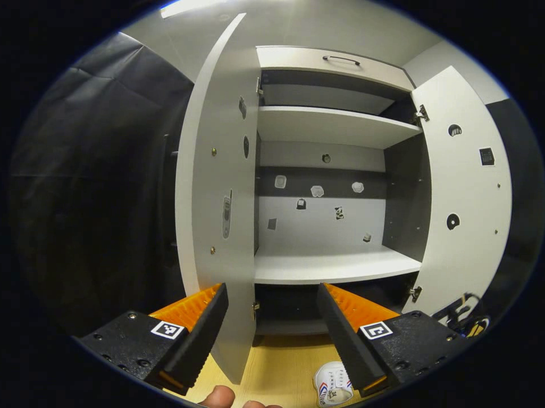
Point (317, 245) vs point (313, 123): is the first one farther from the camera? Yes.
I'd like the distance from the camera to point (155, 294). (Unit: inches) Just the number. 23.6
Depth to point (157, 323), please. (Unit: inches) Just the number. 2.4
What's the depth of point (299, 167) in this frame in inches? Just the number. 24.1
